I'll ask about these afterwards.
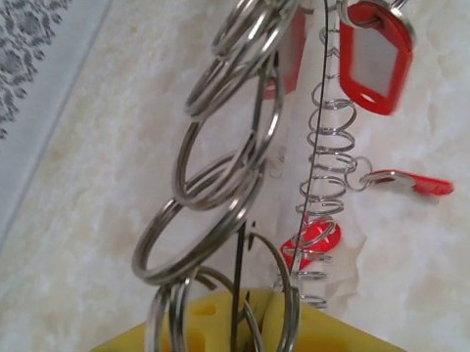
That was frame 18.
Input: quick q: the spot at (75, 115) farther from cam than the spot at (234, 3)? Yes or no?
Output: Yes.
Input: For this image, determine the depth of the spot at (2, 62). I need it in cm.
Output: Around 50.3 centimetres.
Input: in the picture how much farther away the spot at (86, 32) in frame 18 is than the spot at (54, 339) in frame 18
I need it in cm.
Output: Around 20.0 centimetres.
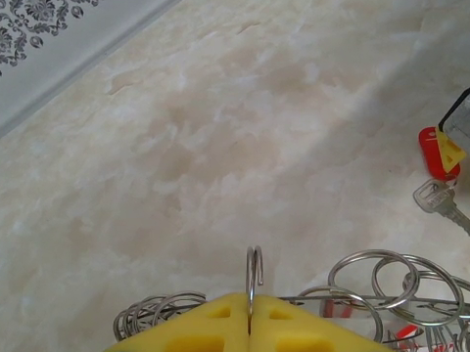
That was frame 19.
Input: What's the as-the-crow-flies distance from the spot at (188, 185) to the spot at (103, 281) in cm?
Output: Around 10.7 centimetres.
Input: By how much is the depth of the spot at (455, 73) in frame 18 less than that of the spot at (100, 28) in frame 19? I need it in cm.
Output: 24.4 centimetres.
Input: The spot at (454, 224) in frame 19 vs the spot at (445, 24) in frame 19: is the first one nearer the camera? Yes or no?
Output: Yes.
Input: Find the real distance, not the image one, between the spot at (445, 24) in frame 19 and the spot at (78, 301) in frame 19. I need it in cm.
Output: Around 40.5 centimetres.
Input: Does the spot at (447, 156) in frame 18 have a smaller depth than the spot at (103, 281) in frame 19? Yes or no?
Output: Yes.
